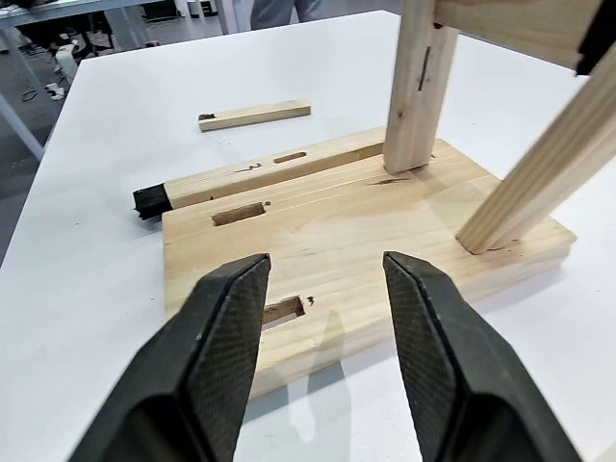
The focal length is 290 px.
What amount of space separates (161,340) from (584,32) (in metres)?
0.160

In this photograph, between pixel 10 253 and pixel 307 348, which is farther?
pixel 10 253

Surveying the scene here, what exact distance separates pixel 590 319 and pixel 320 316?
0.511 feet

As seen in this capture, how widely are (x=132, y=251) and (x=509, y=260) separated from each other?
0.251 metres

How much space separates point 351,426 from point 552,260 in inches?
6.16

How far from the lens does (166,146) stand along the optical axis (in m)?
0.329

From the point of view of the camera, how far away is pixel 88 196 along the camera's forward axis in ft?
0.876

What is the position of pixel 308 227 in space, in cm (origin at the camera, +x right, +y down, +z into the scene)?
(-0.6, -1.2, 19.3)

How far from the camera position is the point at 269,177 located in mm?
243

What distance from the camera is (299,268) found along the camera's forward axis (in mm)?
170

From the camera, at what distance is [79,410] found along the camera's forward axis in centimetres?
14.8

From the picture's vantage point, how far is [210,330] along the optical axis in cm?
6.1

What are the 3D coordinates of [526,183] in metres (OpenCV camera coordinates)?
(0.091, -0.027, 0.129)

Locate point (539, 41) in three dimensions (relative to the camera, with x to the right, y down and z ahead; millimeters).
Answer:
(88, -82, 115)

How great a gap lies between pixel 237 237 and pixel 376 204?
0.322ft

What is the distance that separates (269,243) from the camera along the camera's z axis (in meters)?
0.184

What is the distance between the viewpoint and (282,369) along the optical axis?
14.0cm

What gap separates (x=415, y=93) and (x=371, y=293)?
13.5 centimetres

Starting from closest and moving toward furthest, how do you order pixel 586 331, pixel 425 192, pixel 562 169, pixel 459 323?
1. pixel 459 323
2. pixel 562 169
3. pixel 586 331
4. pixel 425 192

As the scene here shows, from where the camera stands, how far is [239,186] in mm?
238

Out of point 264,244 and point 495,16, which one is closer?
point 495,16

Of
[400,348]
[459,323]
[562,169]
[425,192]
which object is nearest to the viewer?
[459,323]

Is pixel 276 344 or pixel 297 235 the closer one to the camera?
pixel 276 344
